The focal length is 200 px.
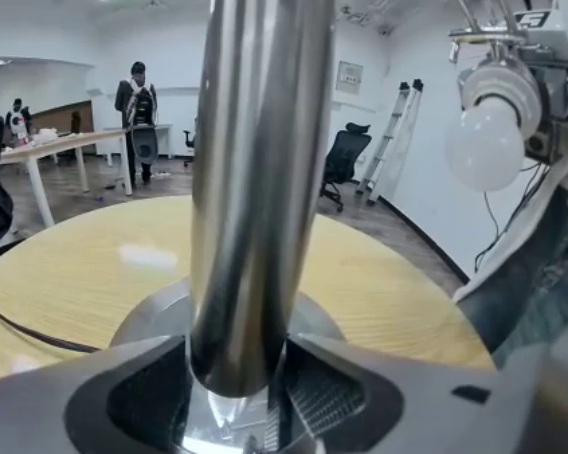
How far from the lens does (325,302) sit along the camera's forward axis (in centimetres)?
20.1

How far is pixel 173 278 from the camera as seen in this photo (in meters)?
0.18

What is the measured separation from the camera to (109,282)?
0.499 ft

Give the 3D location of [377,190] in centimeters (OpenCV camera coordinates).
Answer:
(165.9, -64.4, 353.8)

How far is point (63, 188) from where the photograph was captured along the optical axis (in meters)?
1.73

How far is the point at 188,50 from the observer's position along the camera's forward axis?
9.274 ft

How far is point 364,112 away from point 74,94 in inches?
238.09

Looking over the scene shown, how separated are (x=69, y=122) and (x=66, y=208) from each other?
3.40 metres

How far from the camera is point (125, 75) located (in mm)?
2717

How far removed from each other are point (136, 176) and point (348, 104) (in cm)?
391.7

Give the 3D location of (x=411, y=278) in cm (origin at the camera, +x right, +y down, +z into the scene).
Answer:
(17.9, 6.9, 26.7)

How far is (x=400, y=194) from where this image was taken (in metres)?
3.22

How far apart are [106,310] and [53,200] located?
2.87m

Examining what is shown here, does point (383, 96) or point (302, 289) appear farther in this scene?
point (383, 96)

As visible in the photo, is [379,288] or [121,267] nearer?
[121,267]

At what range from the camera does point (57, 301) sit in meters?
0.11

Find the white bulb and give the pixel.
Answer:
[492, 140]

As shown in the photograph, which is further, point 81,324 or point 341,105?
point 341,105
